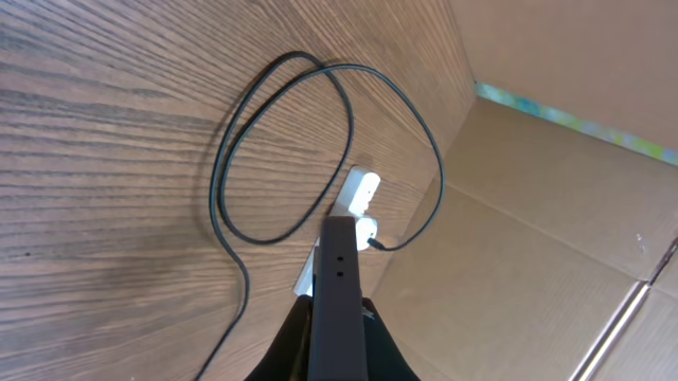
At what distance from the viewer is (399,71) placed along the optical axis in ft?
1.476

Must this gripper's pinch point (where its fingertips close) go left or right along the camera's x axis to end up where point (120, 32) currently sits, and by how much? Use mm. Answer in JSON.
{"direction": "left", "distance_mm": 118}

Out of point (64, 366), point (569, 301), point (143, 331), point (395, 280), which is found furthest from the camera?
point (395, 280)

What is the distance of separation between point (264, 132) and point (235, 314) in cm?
23.0

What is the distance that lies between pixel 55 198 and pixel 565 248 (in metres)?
0.785

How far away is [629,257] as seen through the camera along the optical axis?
2.061 ft

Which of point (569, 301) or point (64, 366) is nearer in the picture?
point (64, 366)

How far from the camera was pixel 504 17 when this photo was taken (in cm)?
44.9

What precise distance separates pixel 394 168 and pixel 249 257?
311 millimetres

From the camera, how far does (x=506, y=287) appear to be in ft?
2.354

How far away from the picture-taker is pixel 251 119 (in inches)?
11.24

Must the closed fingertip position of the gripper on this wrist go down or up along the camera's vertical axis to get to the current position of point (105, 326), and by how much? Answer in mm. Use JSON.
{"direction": "down", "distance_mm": 72}

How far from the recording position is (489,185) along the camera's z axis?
2.474 ft

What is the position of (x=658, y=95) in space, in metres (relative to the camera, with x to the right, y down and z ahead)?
(0.422, -0.126, 0.451)

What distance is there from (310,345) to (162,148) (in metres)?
0.212

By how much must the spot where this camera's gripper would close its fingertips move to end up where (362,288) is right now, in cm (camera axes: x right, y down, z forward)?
(5.2, 18.5, 67.7)

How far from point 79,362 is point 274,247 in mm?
202

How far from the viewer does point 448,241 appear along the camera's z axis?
0.783 metres

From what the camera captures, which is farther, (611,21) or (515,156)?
(515,156)

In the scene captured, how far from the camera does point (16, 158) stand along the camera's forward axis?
0.174 meters

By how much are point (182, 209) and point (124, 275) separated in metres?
0.065

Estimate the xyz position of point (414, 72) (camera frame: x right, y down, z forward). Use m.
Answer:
(0.106, -0.167, 0.485)

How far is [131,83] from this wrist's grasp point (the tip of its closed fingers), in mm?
189

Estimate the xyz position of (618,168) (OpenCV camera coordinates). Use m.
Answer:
(0.530, -0.042, 0.648)

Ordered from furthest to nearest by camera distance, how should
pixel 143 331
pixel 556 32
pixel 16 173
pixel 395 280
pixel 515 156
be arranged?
pixel 395 280, pixel 515 156, pixel 556 32, pixel 143 331, pixel 16 173

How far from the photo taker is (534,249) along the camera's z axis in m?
0.701

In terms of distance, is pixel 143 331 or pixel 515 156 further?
pixel 515 156
